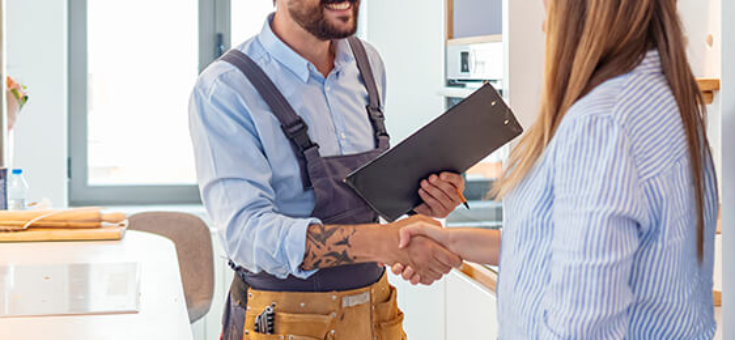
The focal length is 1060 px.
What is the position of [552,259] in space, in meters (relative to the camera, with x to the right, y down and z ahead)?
(0.21, 0.10, 1.22)

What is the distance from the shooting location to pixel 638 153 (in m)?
1.18

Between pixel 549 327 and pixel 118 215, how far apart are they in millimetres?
1852

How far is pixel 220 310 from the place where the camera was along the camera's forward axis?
177 inches

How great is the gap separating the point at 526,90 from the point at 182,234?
140 centimetres

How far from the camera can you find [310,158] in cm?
198

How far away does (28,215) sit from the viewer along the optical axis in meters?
2.74

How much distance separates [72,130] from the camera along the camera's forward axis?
4.84m

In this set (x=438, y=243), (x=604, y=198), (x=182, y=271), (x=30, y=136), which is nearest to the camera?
(x=604, y=198)

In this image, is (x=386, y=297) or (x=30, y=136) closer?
(x=386, y=297)

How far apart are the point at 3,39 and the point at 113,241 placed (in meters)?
0.91

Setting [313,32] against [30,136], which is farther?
[30,136]

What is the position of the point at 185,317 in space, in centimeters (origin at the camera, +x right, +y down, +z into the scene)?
(-31, 25, 179)

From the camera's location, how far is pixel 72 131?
191 inches

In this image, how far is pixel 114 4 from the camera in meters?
4.86

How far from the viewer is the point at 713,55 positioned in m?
2.46

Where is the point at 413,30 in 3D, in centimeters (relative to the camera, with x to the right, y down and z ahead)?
(20, -61, 465)

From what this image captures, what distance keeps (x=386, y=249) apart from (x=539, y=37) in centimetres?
102

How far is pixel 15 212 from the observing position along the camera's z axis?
2790 millimetres

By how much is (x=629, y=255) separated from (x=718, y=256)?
1.42 m

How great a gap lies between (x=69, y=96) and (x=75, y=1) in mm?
430

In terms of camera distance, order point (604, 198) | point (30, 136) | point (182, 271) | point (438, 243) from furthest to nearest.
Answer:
point (30, 136) → point (182, 271) → point (438, 243) → point (604, 198)
